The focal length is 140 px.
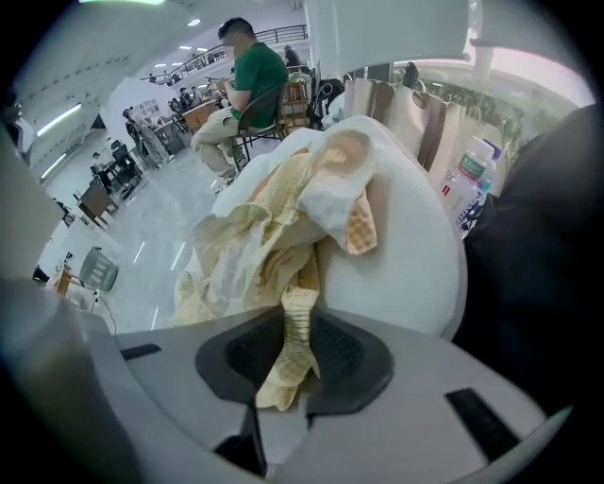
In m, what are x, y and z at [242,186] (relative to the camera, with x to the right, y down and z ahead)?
(-0.241, -0.220, 0.570)

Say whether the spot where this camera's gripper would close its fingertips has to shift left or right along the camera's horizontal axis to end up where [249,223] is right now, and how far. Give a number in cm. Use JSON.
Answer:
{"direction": "left", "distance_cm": 4.8}

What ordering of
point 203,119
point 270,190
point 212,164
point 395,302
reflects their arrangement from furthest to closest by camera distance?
point 203,119
point 212,164
point 270,190
point 395,302

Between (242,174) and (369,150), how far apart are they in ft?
2.032

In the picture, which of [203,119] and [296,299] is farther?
[203,119]

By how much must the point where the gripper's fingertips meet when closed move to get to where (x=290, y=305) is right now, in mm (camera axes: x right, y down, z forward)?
(0, 1, 2)

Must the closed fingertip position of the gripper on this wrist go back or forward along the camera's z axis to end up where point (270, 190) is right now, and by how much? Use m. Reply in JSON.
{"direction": "forward", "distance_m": 0.052}

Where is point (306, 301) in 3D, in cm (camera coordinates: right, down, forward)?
(0.6, 5.1, 11.1)

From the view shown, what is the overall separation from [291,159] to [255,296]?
14.6 cm

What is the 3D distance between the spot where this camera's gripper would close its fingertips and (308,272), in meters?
0.036

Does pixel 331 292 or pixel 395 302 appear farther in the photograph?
pixel 331 292

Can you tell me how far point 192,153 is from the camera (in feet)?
6.833

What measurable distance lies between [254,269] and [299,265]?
0.039 meters

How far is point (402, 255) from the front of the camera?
0.087 meters

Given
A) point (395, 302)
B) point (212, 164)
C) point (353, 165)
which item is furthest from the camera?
point (212, 164)

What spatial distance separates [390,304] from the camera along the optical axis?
8.4 cm

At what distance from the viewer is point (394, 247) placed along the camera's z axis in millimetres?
91

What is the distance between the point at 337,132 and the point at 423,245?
111 millimetres

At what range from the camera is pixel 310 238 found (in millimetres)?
127

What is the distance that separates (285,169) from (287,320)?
14.9 centimetres

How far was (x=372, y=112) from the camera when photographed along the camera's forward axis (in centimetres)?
27.8

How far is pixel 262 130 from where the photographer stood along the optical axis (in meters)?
0.870

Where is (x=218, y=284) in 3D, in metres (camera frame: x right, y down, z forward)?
(-0.088, 0.050, 0.142)

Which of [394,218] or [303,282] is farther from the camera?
[303,282]

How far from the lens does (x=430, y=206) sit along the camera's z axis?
9.0 centimetres

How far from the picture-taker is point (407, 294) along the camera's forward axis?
0.080 m

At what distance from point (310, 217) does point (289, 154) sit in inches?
15.16
